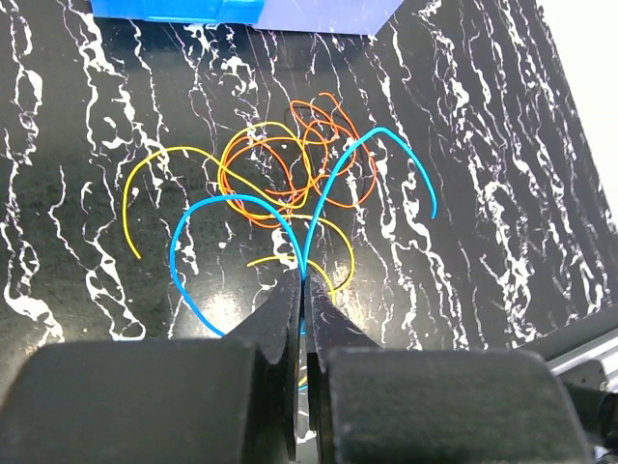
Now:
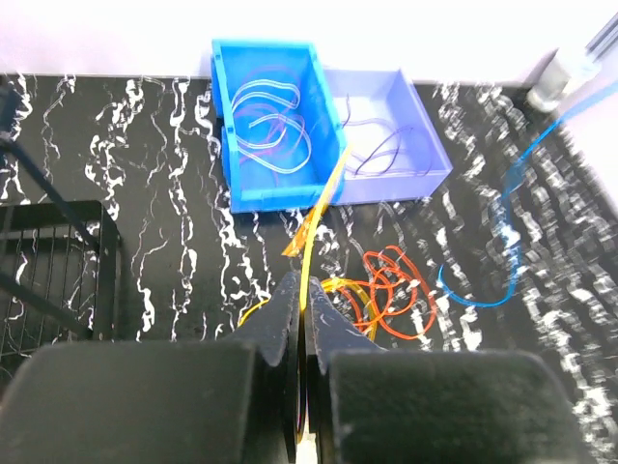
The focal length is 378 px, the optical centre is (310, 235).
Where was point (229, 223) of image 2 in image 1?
[94, 37]
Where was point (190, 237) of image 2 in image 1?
[29, 51]
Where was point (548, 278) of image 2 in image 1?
[494, 146]
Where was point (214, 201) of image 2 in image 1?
[68, 1]
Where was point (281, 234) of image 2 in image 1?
[177, 62]
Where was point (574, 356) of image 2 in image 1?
on the gripper
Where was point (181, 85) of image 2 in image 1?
out of view
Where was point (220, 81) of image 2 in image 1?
out of view
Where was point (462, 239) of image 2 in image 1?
[410, 92]
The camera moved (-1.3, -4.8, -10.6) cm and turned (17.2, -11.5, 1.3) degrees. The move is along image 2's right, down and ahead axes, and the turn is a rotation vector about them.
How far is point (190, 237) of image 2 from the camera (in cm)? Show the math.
Match in image 1: (29, 51)
Lens distortion: small
Corrected for the turn = (29, 51) rotated by (-17.2, 11.5, -1.3) degrees = (148, 193)
Disparity in y = 193 - 237 = -44 px
Pixels from centre = 193 - 235 = -42 px
Depth = (focal length · move down - pixels from centre · move ahead) / disparity = (378 · (-4.8) - (-42) · (-10.6)) / (-44) = (-1814.4 - 445.2) / (-44) = -2259.6 / (-44) = 51.4 cm
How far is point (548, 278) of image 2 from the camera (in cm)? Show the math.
Match in image 1: (494, 146)
Lens distortion: small
Corrected for the turn = (494, 146) rotated by (-17.2, 11.5, -1.3) degrees = (591, 252)
Disparity in x = 591 - 548 = 43 px
Pixels from centre = 591 - 310 = 281 px
Depth = (focal length · move right - pixels from centre · move ahead) / disparity = (378 · (-1.3) - 281 · (-10.6)) / 43 = (-491.4 - (-2978.6)) / 43 = 2487.2 / 43 = 57.8 cm
